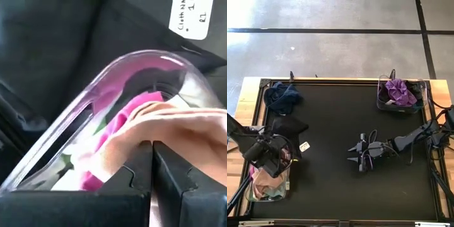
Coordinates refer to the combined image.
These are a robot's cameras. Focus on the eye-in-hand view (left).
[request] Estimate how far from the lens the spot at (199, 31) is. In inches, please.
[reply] The estimated depth of the spot at (199, 31) from the camera is 6.9 inches.
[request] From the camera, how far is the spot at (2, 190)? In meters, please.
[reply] The spot at (2, 190) lies at roughly 0.177 meters from the camera.
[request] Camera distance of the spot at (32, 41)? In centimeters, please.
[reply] The camera is separated from the spot at (32, 41) by 17.6 centimeters.
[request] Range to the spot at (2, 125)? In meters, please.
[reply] Measured from the camera, the spot at (2, 125) is 0.211 meters away.
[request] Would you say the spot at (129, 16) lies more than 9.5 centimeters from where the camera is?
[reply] Yes.
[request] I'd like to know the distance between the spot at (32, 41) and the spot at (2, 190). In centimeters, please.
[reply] The direct distance between the spot at (32, 41) and the spot at (2, 190) works out to 12.6 centimeters.
